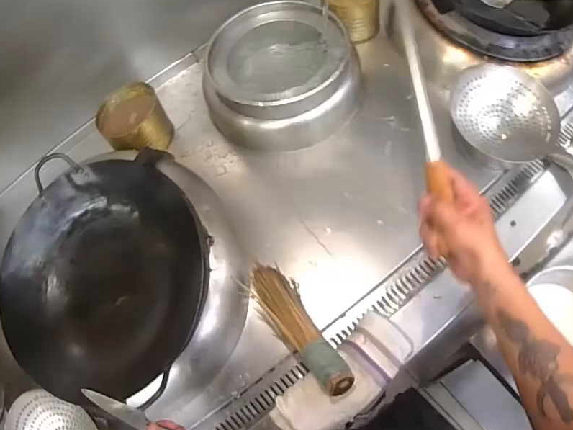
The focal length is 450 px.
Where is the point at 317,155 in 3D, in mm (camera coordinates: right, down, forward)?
(67, -131, 974)

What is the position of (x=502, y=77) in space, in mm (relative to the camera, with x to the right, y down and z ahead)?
(471, -301, 864)

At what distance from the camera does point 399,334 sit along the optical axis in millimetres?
688

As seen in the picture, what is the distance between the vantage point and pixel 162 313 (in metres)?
0.71

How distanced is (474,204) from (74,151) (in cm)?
88.3

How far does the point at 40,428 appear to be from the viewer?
72.3 centimetres

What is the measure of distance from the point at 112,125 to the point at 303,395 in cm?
69.7

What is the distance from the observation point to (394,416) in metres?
1.40

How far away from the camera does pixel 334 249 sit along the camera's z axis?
0.87 meters

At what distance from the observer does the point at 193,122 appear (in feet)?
3.49

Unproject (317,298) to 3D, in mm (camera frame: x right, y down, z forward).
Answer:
(55, 157, 827)

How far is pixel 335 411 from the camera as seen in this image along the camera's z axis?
657 mm

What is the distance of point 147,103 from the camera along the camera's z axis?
0.96m

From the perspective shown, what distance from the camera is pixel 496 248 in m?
0.44
